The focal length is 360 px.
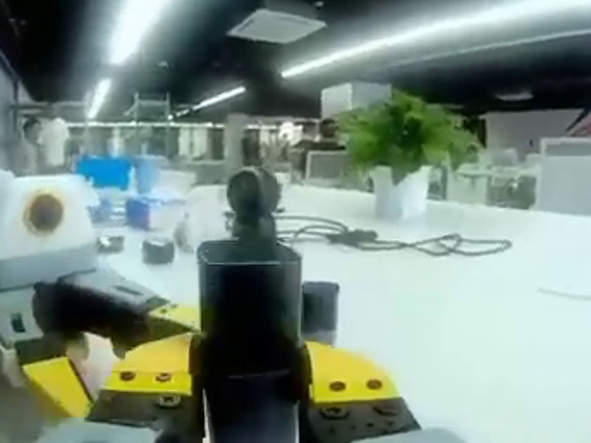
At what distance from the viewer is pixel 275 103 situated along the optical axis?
4968mm

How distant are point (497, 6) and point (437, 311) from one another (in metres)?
3.79

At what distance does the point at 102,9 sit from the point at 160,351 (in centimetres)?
418.0

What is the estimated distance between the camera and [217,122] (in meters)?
4.93

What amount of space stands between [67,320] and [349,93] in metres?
4.73

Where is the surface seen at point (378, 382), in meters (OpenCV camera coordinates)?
(0.022, 0.043, 0.089)

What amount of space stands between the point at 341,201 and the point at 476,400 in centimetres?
100.4

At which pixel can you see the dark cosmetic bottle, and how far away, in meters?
[249,337], 0.099 meters

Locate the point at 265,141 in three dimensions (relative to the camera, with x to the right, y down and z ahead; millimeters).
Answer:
(-413, -1106, 4957)

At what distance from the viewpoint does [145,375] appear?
0.275 ft

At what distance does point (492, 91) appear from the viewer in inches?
170.37

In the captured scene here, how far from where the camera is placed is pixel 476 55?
393.4cm

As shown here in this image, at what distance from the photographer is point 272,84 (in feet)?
16.11

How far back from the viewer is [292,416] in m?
0.10

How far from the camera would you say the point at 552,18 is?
2.83 meters

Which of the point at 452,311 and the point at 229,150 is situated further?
the point at 229,150

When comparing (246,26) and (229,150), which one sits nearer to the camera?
(246,26)

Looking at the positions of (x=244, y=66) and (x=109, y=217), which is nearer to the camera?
(x=109, y=217)
